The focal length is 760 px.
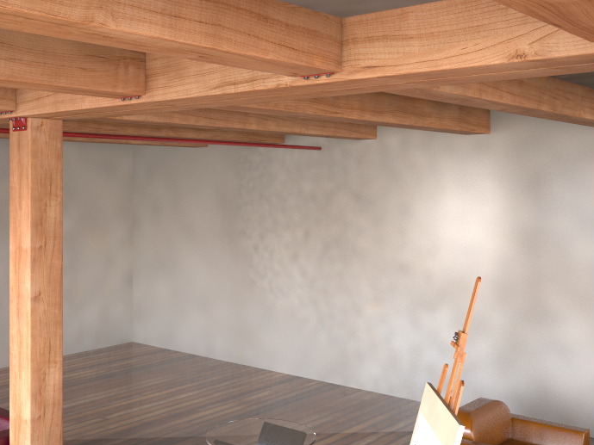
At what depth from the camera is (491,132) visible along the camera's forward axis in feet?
27.9

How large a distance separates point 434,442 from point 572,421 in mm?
5167

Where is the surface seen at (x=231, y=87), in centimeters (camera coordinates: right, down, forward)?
(-36, -75, 419)

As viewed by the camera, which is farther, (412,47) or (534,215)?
(534,215)

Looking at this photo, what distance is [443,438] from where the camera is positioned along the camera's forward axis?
3454mm

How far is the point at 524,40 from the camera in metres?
3.16

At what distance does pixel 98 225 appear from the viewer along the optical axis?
466 inches

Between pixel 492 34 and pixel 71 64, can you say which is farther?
pixel 71 64

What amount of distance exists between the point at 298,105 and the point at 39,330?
2.62 metres

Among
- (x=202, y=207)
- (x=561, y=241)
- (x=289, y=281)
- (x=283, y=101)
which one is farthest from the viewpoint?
(x=202, y=207)

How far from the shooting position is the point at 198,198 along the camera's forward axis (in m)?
11.4

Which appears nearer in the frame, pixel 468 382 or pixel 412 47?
pixel 412 47

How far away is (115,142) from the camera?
990 centimetres

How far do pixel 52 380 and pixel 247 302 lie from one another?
512cm

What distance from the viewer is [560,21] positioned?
2.58 m

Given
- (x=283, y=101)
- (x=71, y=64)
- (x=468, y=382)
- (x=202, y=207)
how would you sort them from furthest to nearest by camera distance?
(x=202, y=207) → (x=468, y=382) → (x=283, y=101) → (x=71, y=64)

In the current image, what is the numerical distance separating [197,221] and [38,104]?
6.14 m

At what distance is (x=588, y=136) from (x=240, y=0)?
5.71 meters

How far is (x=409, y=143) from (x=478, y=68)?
5.81 m

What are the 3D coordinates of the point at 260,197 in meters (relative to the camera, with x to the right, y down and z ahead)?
(-0.51, -0.35, 10.64)

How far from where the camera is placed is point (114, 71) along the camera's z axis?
4.43 m

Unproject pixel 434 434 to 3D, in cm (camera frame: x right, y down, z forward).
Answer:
(63, 97, 361)

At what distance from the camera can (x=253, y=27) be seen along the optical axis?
3200mm
